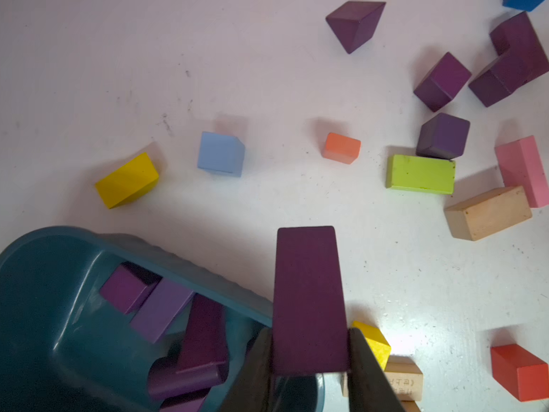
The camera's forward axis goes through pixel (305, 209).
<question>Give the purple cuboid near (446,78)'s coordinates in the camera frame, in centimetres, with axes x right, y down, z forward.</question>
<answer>(12.3, -10.7, 21.1)</answer>
